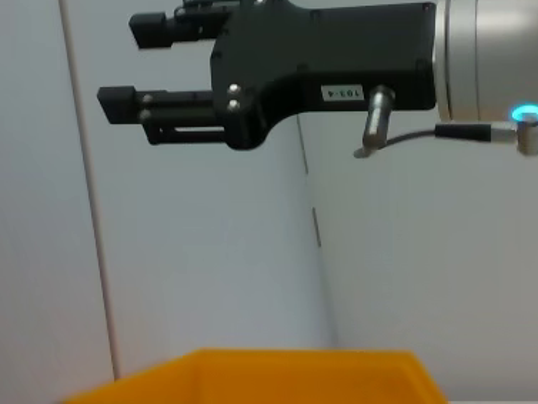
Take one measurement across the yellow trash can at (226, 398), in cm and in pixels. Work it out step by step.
Real span ≈ 23.5 cm
Endpoints: (72, 398), (444, 398)
Span in pixels = 444 - 72 = 372 px
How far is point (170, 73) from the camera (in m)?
0.767
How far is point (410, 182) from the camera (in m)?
0.916
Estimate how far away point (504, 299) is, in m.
0.860
